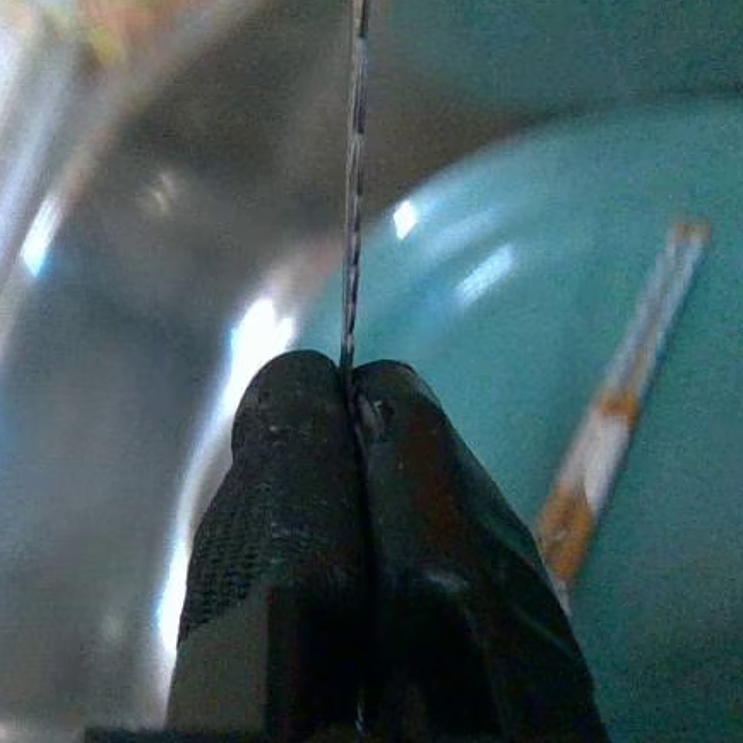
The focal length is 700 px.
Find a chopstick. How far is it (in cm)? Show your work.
Position in the image: (618, 408)
Edges: (590, 399), (637, 417)
Span in the image = sqrt((637 - 590)**2 + (417 - 399)**2) = 50 px
Actual span ~ 1.4 cm
Depth = focal length * actual span / span in the image = 700 * 1.4 / 50 = 19.6 cm
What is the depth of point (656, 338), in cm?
20.1
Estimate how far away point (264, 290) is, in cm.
40.1
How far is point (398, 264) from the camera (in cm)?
28.5
